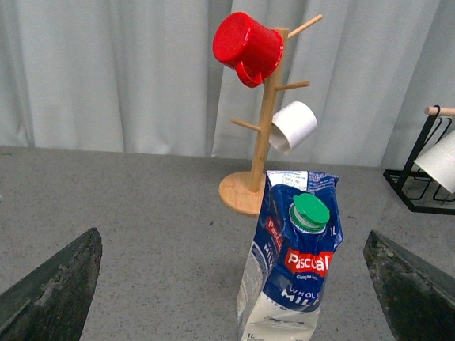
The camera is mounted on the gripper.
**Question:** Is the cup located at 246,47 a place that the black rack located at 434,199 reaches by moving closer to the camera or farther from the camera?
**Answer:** closer

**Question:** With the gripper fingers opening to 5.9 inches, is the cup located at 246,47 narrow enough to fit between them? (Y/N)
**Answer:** Y

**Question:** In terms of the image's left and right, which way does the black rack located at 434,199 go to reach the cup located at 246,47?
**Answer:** left

